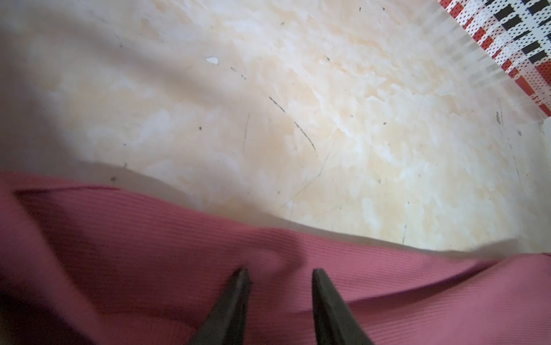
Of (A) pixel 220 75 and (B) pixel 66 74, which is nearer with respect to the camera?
(B) pixel 66 74

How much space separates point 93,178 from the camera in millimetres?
85

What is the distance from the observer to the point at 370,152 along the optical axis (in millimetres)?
164

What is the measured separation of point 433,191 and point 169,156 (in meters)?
0.228

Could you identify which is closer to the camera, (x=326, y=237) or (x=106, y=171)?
(x=106, y=171)

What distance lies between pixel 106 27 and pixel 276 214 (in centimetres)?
13.0

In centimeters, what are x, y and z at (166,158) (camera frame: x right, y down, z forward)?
(-5.7, -0.6, 9.9)

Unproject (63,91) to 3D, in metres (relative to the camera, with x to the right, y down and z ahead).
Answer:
(-0.098, -0.033, 0.087)

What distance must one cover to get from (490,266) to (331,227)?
199 millimetres

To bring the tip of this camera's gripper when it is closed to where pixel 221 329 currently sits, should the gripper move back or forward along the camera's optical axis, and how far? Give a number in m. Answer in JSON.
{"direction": "back", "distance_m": 0.034}

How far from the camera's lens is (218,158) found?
0.360ft

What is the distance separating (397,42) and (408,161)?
0.141 m

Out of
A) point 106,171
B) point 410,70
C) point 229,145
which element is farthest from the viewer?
point 410,70

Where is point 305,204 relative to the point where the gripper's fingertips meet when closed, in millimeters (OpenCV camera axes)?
(18, -30, 32)

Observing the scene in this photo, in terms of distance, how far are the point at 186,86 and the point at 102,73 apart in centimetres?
3.7

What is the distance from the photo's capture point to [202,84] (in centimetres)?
11.6

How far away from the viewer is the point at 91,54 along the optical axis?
0.312 ft

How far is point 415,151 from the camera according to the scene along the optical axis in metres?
0.193

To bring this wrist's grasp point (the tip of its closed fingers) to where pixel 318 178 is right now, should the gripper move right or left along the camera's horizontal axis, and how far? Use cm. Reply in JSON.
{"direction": "right", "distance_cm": 2.9}

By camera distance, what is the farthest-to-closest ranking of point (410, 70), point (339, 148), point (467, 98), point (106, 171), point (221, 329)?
point (467, 98) → point (410, 70) → point (339, 148) → point (106, 171) → point (221, 329)

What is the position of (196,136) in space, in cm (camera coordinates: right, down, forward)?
(-4.6, -1.8, 10.7)

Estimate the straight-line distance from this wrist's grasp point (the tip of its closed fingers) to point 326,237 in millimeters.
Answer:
47

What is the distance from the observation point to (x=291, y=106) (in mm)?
140

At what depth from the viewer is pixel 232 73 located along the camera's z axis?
12.6cm

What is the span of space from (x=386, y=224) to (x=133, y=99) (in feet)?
0.601

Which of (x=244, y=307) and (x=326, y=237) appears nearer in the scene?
(x=244, y=307)

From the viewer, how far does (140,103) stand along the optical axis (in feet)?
0.326
